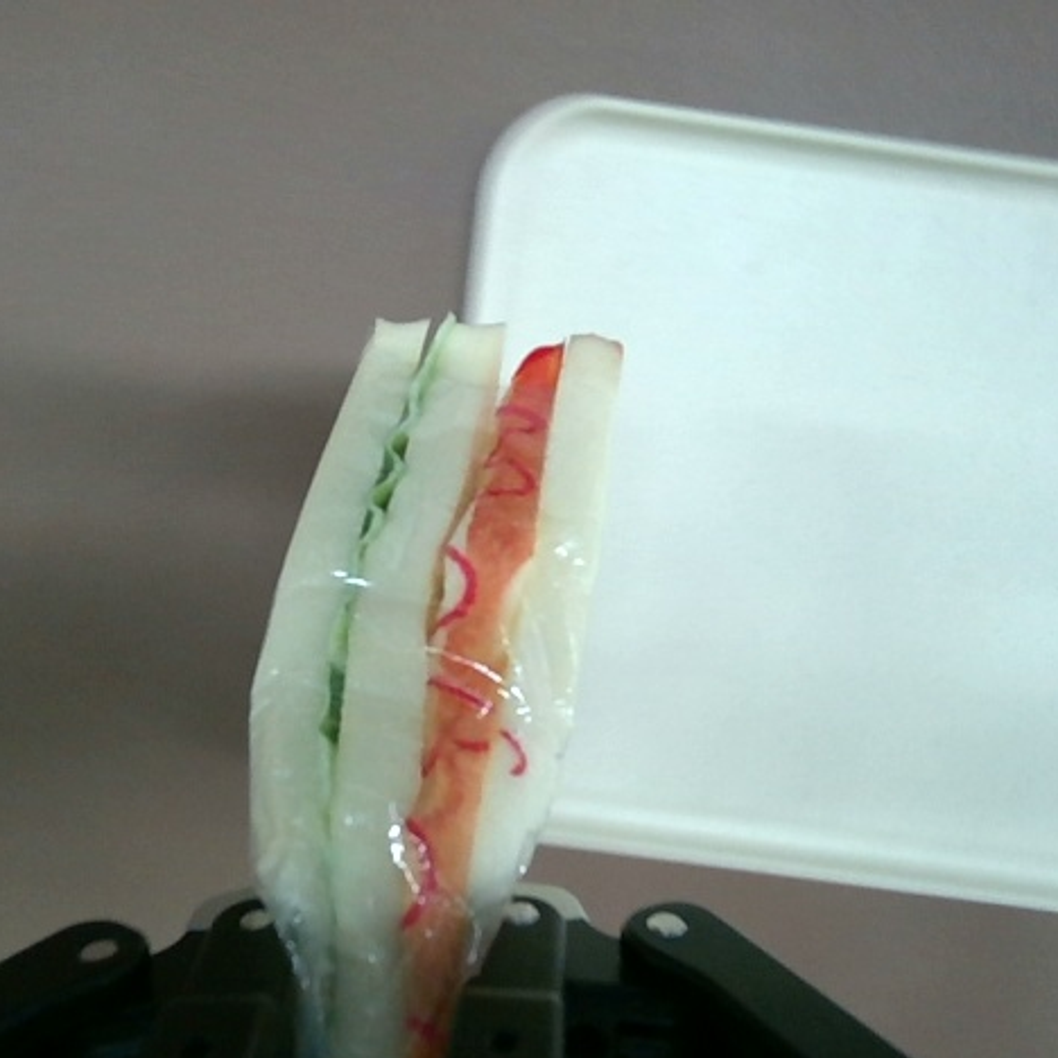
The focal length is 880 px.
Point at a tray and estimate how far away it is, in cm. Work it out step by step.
Position in the image: (855, 500)
Edge pixels: (804, 878), (903, 143)
Size in the image = √((903 - 804)² + (878 - 143)²) = 742 px
Physical size ≈ 27.3 cm
Distance = focal length · physical size / size in the image = 880 · 27.3 / 742 = 32.4 cm
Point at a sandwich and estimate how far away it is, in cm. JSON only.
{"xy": [428, 704], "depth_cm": 11.1}
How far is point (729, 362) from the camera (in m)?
0.30
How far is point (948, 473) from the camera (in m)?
0.31
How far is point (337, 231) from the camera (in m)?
0.30
